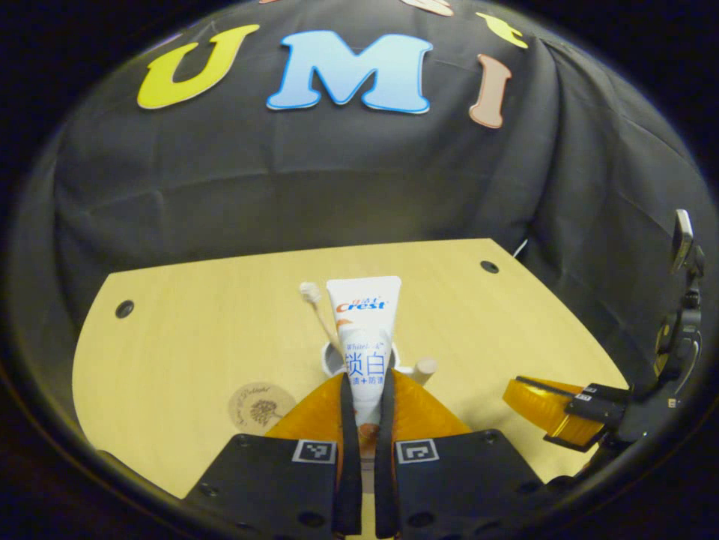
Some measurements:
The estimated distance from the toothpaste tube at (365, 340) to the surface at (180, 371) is 33 cm.
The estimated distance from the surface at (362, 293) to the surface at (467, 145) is 62 cm.
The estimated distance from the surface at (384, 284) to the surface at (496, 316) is 42 cm.
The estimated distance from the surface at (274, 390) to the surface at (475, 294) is 45 cm.
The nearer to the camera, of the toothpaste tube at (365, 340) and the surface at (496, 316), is the toothpaste tube at (365, 340).
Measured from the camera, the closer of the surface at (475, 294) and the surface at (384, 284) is the surface at (384, 284).
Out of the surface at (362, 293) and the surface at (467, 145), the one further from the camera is the surface at (467, 145).
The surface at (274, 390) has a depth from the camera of 27 cm.
